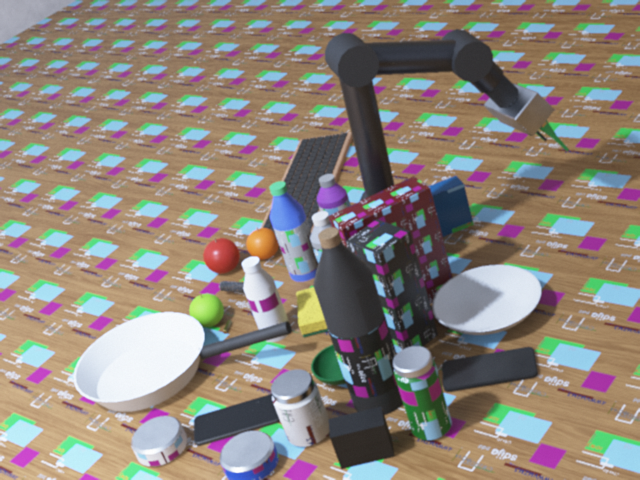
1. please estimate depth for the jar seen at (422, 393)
1.49 m.
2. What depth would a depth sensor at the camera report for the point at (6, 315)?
2.19 m.
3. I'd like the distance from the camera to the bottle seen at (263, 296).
1.81 m.
